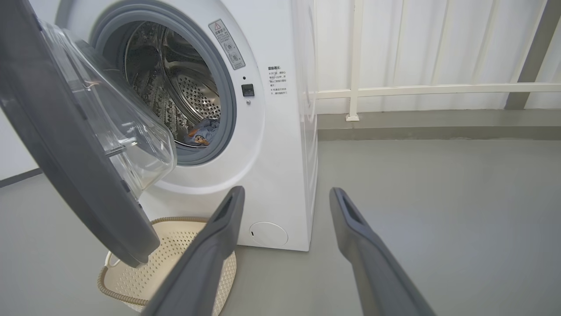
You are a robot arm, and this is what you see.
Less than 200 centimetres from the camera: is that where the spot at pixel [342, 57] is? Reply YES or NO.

YES

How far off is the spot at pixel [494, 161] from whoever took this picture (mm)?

804 millimetres

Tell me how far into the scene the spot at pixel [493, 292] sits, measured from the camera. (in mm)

425 millimetres

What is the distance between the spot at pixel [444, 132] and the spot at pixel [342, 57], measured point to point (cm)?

59 centimetres

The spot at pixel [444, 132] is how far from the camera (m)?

0.98 metres

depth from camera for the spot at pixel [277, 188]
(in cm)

47 centimetres

